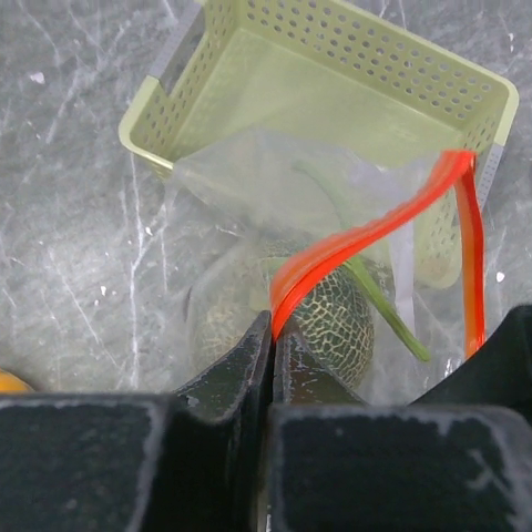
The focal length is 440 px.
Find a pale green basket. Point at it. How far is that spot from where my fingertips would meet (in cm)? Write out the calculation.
Where the fingertips would meet: pixel (300, 323), depth ≈ 14.9 cm
Pale green basket: pixel (321, 71), depth ≈ 45.9 cm
Ahead = object depth - fingertip depth = 45.9 - 14.9 = 31.0 cm
Right of the fingertips ≈ 2.5 cm
Down from the fingertips ≈ -22.8 cm
Total distance = √(ahead² + right² + down²) = √(31.0² + 2.5² + (-22.8)²) = 38.6 cm
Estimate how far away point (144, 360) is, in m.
0.386
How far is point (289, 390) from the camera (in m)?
0.084
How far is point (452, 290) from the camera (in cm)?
43.3
